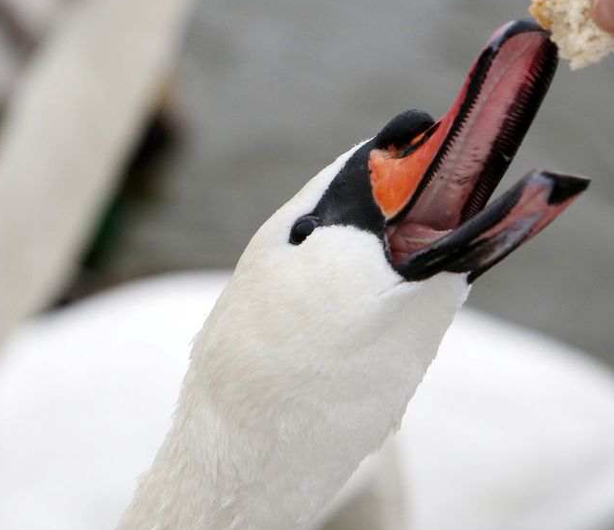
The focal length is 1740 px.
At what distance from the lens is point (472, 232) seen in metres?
1.49

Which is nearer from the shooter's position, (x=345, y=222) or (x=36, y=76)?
(x=345, y=222)

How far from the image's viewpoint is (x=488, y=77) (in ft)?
5.04

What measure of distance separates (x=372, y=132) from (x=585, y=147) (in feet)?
3.09

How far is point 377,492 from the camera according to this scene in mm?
2883

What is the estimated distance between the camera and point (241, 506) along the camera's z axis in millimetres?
1676

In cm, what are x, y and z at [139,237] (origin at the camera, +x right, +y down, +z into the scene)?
(-66, -11, 687)

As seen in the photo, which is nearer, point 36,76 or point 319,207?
point 319,207

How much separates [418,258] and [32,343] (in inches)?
151

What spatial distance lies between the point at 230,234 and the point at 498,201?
5.44 meters

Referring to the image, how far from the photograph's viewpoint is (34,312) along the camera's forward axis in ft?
17.5

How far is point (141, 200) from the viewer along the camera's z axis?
23.1 ft

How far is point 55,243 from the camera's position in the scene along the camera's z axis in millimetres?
4945

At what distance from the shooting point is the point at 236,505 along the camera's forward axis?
1677mm

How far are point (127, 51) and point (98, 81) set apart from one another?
123 mm

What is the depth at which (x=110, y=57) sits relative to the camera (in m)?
4.93

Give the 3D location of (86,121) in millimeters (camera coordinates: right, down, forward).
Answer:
(-620, -404, 4908)

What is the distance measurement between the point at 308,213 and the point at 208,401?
21 cm

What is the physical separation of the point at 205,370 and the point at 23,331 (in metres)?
3.72

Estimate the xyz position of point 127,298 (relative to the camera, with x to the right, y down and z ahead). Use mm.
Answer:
(-537, 102, 5212)
